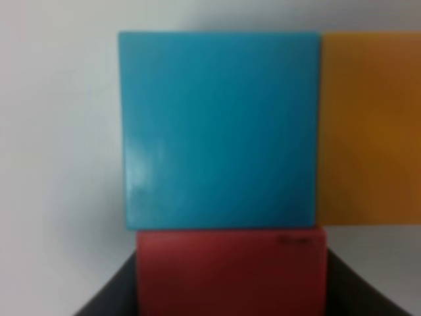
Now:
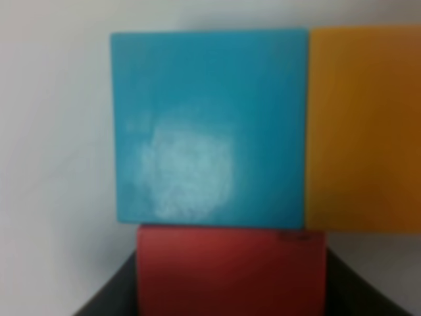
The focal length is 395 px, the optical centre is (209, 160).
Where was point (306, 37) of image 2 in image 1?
moved
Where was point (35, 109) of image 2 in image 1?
out of view
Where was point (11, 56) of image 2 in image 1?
out of view
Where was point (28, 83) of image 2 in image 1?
out of view
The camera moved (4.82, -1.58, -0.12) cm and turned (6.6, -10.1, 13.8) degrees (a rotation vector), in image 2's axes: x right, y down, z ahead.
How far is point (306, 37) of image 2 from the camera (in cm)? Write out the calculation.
Same point in image 1: it moved, so can't triangulate
Depth ≈ 8.5 cm
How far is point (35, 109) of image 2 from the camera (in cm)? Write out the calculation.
Same point in image 1: out of view, so can't triangulate
Depth ≈ 14.4 cm
